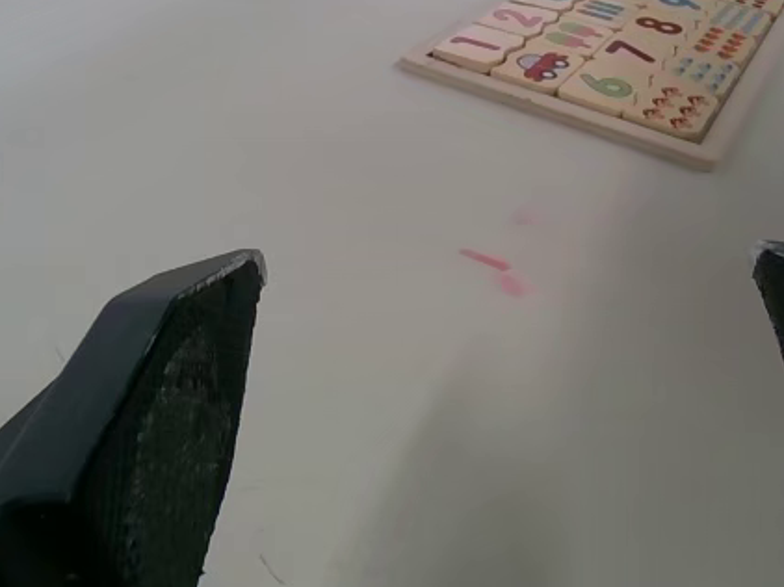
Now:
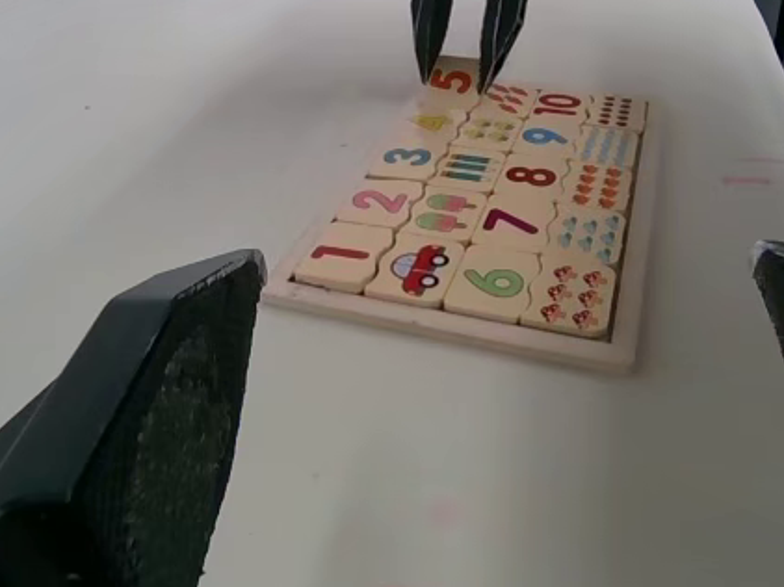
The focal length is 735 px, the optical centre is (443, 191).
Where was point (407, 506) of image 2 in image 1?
[496, 205]
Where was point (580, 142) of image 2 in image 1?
[713, 11]
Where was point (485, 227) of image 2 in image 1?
[607, 50]
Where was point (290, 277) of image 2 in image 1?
[429, 53]
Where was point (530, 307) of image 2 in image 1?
[633, 106]
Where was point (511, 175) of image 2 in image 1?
[641, 22]
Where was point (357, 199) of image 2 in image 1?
[497, 13]
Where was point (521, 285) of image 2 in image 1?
[629, 91]
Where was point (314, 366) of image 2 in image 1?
[438, 111]
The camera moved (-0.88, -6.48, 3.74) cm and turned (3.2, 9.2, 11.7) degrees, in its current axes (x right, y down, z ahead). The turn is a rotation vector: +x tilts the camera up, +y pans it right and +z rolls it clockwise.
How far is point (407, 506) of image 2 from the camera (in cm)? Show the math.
In image 1: (496, 205)
Lens distortion: small
Corrected for the turn = (496, 205) rotated by (-3.2, -9.2, -11.7) degrees = (384, 247)
Disparity in y = 247 - 506 = -259 px
Pixels from centre = 247 - 191 = 56 px
Depth = (focal length * move down - pixels from centre * move ahead) / disparity = (735 * (-6.48) - 56 * 3.74) / (-259) = (-4762.8 - 209.44) / (-259) = -4972.24 / (-259) = 19.2 cm
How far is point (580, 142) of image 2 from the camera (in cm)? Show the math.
In image 1: (713, 11)
Lens distortion: small
Corrected for the turn = (713, 11) rotated by (-3.2, -9.2, -11.7) degrees = (548, 24)
Disparity in y = 24 - 142 = -118 px
Pixels from centre = 24 - 191 = -167 px
Depth = (focal length * move down - pixels from centre * move ahead) / disparity = (735 * (-6.48) - (-167) * 3.74) / (-118) = (-4762.8 - (-624.58)) / (-118) = -4138.22 / (-118) = 35.1 cm
